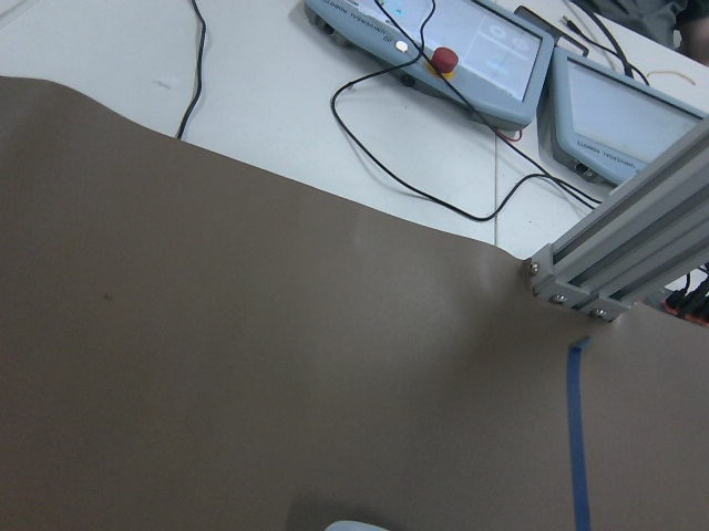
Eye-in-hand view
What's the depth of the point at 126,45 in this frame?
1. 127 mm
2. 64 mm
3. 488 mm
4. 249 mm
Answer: 3.
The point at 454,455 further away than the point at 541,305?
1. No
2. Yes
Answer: 1.
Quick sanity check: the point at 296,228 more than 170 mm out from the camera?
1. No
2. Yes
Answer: 2.
